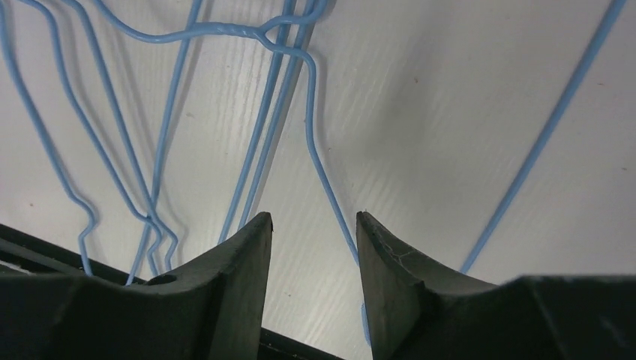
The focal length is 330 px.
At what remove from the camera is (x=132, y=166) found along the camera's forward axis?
0.703 ft

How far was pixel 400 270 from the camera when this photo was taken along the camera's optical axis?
8.1cm

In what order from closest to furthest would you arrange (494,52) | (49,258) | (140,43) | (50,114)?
(494,52)
(140,43)
(50,114)
(49,258)

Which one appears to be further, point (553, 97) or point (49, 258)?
point (49, 258)

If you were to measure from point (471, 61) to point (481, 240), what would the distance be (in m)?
0.101

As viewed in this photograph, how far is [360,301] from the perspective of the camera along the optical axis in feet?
0.743

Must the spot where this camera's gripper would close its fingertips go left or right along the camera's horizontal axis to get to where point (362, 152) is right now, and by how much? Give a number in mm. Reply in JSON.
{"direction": "right", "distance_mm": 27}

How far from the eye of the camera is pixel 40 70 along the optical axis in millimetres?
197

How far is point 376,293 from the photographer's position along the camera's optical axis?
0.314 feet

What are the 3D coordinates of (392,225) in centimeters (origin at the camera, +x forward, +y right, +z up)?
(19.7, 4.6, -2.7)

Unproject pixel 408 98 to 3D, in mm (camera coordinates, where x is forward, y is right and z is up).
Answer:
(164, 47, 42)

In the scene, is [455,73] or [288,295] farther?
[288,295]

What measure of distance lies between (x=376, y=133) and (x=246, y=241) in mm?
101

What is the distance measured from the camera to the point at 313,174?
19.2 centimetres

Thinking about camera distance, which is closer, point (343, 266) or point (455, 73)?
point (455, 73)

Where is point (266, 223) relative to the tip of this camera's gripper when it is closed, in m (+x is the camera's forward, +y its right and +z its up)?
(-0.021, -0.018, 0.000)

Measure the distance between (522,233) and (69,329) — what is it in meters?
0.208

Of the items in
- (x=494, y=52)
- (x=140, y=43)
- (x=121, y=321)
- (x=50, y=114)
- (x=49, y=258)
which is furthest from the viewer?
(x=49, y=258)

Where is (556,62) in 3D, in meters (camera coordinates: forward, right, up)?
(0.146, 0.109, 0.054)

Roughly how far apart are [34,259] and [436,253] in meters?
0.328

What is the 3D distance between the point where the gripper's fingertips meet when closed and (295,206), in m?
0.056

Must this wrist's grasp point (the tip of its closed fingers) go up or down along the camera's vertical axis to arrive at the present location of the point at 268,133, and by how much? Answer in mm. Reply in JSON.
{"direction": "up", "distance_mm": 43}

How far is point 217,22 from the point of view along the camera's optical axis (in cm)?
16.6

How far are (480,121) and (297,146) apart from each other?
97 mm

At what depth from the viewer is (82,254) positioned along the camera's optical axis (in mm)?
252

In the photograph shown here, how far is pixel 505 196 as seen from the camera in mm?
176

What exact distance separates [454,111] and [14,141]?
28.7cm
